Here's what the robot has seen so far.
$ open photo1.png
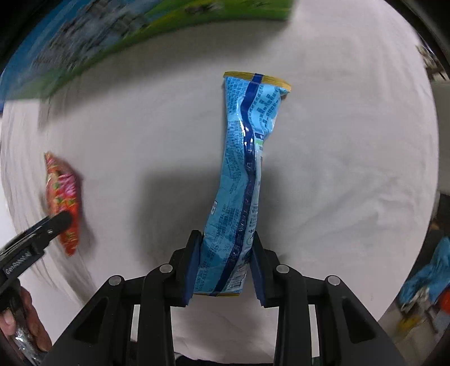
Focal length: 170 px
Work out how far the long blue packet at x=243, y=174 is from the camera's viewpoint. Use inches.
approximately 3.7 in

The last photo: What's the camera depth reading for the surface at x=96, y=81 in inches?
approximately 4.5 in

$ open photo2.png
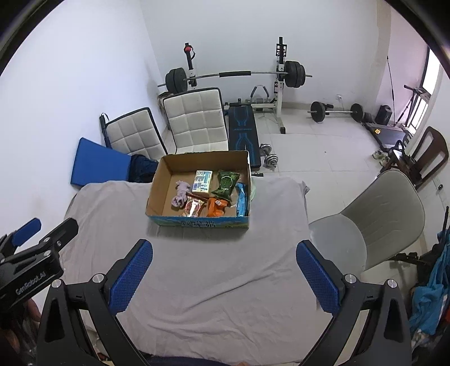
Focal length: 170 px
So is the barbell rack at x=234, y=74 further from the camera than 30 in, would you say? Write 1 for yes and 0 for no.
1

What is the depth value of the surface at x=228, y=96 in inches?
approximately 77.5 in

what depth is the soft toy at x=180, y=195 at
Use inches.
approximately 22.8 in

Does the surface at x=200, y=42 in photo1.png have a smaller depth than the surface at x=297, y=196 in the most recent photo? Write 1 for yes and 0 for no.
1

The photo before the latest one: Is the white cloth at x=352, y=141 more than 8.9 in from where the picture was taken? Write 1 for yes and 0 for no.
0

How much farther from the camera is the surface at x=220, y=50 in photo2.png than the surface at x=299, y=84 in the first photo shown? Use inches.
54.9 in

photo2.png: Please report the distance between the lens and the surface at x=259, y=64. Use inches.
approximately 63.7 in

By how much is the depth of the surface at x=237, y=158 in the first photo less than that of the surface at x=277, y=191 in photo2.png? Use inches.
20.1 in

